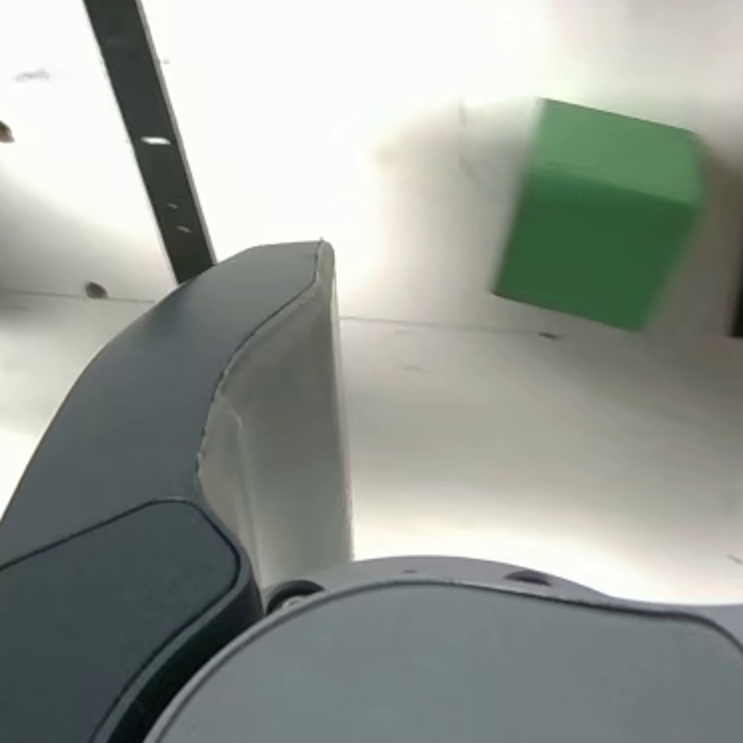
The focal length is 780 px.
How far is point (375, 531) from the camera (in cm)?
35.7
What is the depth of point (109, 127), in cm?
26.2
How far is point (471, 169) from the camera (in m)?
0.230
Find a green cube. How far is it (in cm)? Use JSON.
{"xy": [613, 191], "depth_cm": 17.9}
